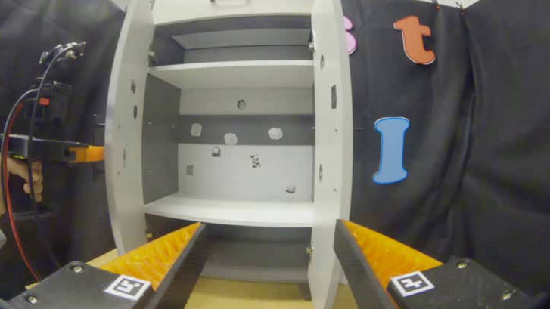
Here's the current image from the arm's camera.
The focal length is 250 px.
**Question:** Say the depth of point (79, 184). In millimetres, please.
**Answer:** 750 mm.

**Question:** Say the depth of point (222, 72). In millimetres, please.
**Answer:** 636 mm.

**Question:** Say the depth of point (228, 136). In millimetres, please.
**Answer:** 887 mm.

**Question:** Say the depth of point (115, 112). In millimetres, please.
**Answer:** 392 mm.

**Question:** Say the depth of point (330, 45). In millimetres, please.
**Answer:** 352 mm.

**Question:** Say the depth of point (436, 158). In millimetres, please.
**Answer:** 896 mm.

